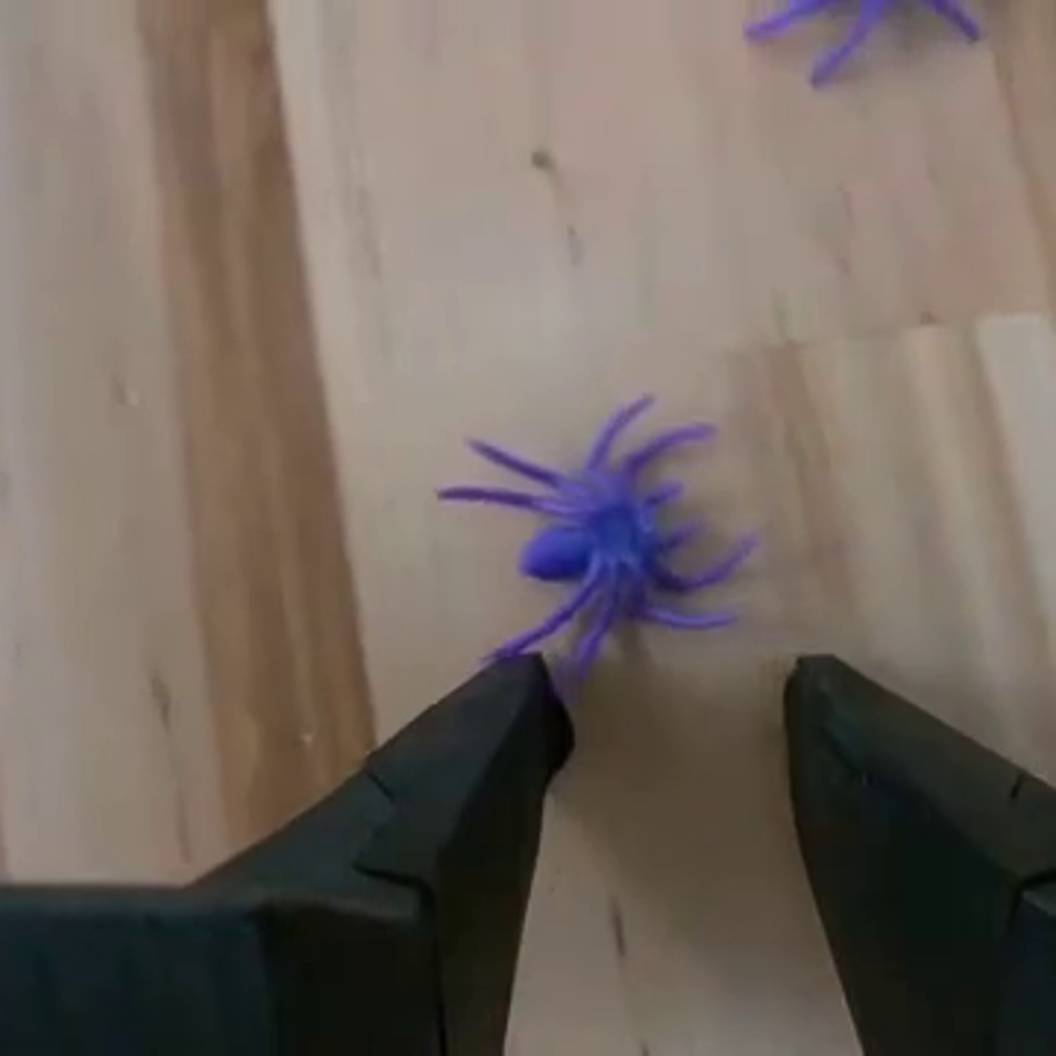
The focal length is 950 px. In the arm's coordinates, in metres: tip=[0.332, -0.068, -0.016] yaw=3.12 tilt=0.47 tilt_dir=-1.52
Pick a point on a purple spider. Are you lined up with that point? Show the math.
Purple spider: at (605, 544)
Spot straight below the gripper: (671, 701)
Gap right in the picture ≈ -0.007 m
Gap up in the picture ≈ 0.018 m
Picture right, in the arm's axes = (cos(yaw), sin(yaw)) = (cos(3.12), sin(3.12)) = (-1.000, 0.022)
Picture up, in the arm's axes = (-sin(yaw), cos(yaw)) = (-0.022, -1.000)
Move = gap right · picture right + gap up · picture up = -0.007 · (-1.000, 0.022) + 0.018 · (-0.022, -1.000) = (0.007, -0.018) m
New position = tip + move = (0.332, -0.068) + (0.007, -0.018) = (0.339, -0.086) m
Length of the move = √(0.007² + (-0.018)²) = 0.019 m
Lined up (within 0.02 m)? 0.019 < 0.02, so yes
